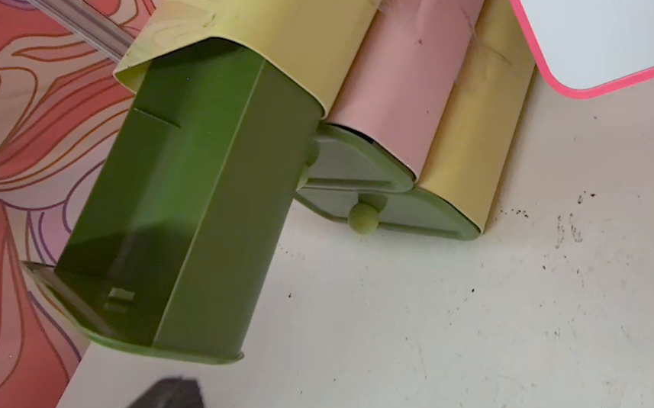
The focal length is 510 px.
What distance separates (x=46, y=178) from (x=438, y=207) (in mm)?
695

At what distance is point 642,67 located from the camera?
25.9 cm

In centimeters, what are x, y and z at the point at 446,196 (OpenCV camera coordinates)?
(7.9, -0.5, 33.1)

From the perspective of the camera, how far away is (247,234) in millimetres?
264

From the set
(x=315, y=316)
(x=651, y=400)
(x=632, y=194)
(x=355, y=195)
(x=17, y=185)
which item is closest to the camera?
(x=651, y=400)

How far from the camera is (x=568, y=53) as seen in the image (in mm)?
281

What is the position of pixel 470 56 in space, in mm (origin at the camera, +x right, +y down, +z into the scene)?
(100, -96, 341)

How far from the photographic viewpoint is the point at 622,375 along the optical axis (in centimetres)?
25.9

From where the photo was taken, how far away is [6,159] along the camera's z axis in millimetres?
833

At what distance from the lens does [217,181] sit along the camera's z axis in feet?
0.824

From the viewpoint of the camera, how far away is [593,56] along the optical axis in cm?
27.3

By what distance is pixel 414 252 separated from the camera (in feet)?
1.381

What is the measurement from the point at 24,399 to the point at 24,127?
1.119 feet

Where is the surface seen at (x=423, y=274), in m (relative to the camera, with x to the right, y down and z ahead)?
(0.077, 0.050, 0.403)

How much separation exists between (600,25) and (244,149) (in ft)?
0.676

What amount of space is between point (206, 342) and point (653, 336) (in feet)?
0.730

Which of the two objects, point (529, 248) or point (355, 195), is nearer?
point (529, 248)

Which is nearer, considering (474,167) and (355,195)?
(474,167)

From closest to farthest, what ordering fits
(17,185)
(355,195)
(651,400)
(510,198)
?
(651,400) < (510,198) < (355,195) < (17,185)

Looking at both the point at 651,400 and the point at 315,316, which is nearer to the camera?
the point at 651,400

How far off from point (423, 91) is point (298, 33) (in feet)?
0.294

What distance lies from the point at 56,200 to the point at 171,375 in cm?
37.2

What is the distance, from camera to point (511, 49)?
1.177 ft
